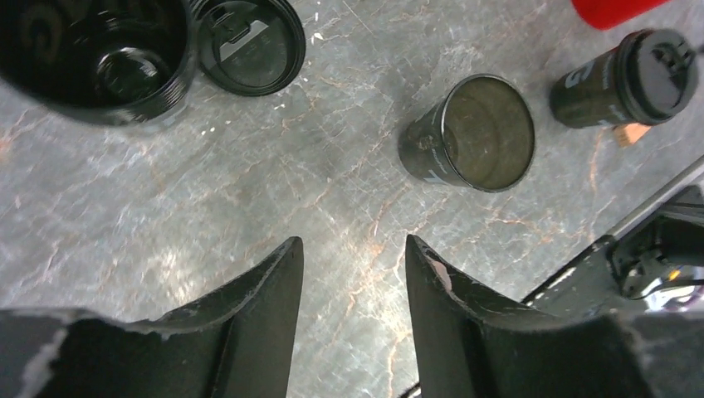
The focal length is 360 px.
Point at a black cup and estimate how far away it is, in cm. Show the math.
Position in the image: (634, 86)
Endpoints: (621, 41), (625, 123)
Span in the image = √((625 - 621)² + (123 - 41)²) = 82 px
Real span ≈ 7.5 cm
Distance from the camera = focal length · real span / span in the image = 360 · 7.5 / 82 = 32.9 cm
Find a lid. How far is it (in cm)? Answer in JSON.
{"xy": [250, 31], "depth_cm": 29.3}
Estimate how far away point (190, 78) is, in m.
0.19
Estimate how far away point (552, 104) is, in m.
0.41
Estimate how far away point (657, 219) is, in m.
0.45
